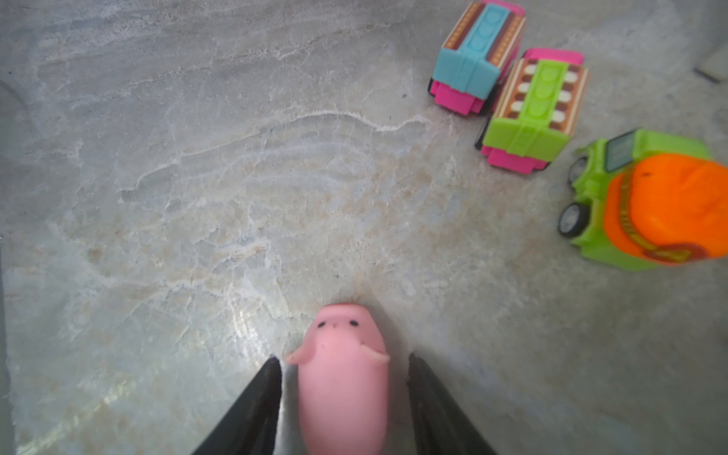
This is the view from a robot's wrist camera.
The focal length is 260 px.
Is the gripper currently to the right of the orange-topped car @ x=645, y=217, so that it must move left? No.
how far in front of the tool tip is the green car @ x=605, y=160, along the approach About 3.3cm.
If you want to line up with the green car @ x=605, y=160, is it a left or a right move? Right.
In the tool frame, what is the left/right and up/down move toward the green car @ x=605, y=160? 9.9cm to the right, then 6.5cm up.
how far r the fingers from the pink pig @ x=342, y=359 About 1.7cm.
